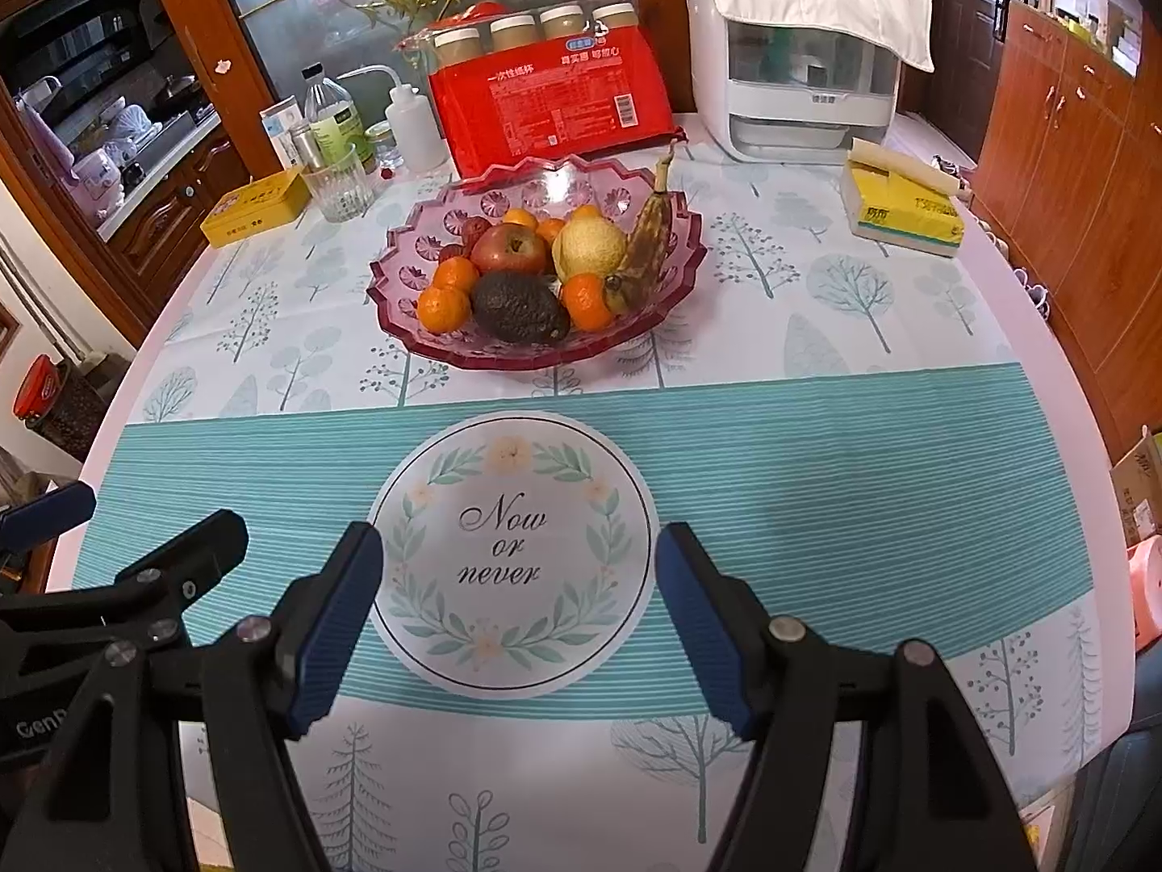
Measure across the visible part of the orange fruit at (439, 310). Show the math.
True size ≈ 4.2 cm
Edge pixels: (416, 307), (470, 314)
Size in the image = sqrt((470 - 416)^2 + (314 - 307)^2) = 54 px
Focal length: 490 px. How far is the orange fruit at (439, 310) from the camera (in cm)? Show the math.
Distance = focal length * true size / size in the image = 490 * 4.2 / 54 = 38.1 cm
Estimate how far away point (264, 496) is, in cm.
37.5
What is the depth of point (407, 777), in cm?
23.2
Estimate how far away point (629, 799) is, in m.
0.205
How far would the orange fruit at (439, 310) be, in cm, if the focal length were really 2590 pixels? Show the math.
Distance = focal length * true size / size in the image = 2590 * 4.2 / 54 = 201.4 cm
